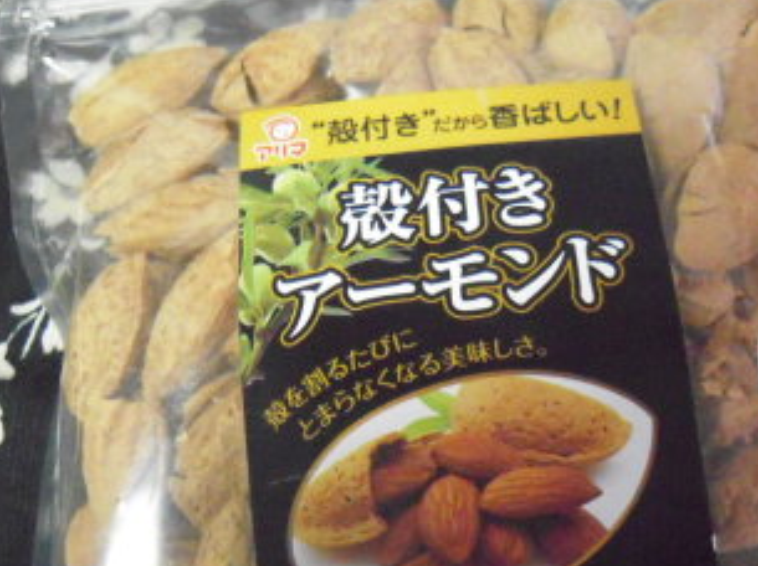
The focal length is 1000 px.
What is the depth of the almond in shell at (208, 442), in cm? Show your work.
Edge pixels: (212, 382), (212, 516)
Real size ≈ 2.9 cm
Apparent size = 516 - 382 = 134 px
Distance = focal length × real size / apparent size = 1000 × 2.9 / 134 = 21.6 cm
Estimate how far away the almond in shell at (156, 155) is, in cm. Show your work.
Edge pixels: (83, 188), (228, 125)
Real size ≈ 3.7 cm
Apparent size = √((228 - 83)² + (188 - 125)²) = 158 px
Distance = focal length × real size / apparent size = 1000 × 3.7 / 158 = 23.4 cm
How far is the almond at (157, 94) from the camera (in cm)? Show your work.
Edge pixels: (70, 127), (224, 50)
Real size ≈ 3.8 cm
Apparent size = √((224 - 70)² + (127 - 50)²) = 172 px
Distance = focal length × real size / apparent size = 1000 × 3.8 / 172 = 22.1 cm
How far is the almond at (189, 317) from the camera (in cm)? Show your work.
Edge pixels: (238, 241), (142, 390)
Real size ≈ 3.9 cm
Apparent size = √((238 - 142)² + (390 - 241)²) = 177 px
Distance = focal length × real size / apparent size = 1000 × 3.9 / 177 = 22.0 cm
